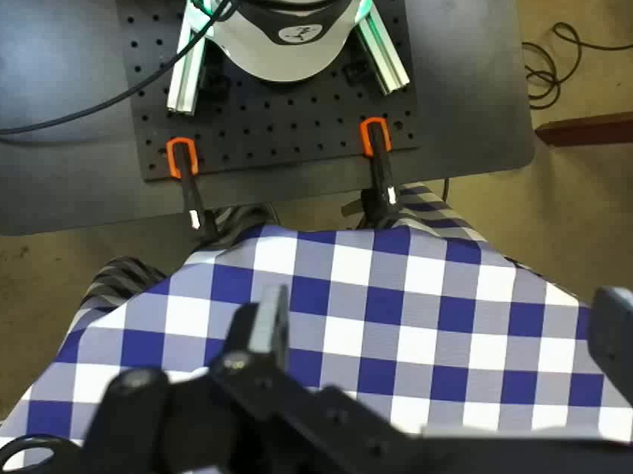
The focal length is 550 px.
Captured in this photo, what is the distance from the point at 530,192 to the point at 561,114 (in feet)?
0.746

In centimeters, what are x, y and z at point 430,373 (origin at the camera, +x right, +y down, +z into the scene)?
(13.4, 16.0, 63.7)

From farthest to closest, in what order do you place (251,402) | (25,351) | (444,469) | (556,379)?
(25,351) > (556,379) > (251,402) > (444,469)

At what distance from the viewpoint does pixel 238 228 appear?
0.675 m

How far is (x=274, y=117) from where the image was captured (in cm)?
60.2

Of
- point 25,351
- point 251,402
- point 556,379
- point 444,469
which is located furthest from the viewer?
point 25,351

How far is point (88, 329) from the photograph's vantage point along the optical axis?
605 mm

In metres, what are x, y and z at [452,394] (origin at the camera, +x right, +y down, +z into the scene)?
(0.160, 0.186, 0.641)

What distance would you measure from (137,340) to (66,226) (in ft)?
0.470

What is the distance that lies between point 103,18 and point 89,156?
0.145 meters

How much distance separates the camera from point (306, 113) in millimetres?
605

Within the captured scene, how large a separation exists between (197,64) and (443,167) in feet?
0.954

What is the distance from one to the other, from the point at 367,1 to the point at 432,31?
101 millimetres

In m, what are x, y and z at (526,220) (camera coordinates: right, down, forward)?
(0.557, -0.045, 1.442)

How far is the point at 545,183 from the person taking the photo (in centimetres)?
144.3

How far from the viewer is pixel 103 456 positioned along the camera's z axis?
8.8 centimetres

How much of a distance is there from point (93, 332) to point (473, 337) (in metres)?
0.428

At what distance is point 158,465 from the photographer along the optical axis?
0.296 ft

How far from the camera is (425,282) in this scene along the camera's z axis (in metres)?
0.627

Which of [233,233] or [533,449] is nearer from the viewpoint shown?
[533,449]

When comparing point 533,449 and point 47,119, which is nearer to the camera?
point 533,449

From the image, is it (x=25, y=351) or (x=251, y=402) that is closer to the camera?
(x=251, y=402)

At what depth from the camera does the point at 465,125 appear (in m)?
0.634
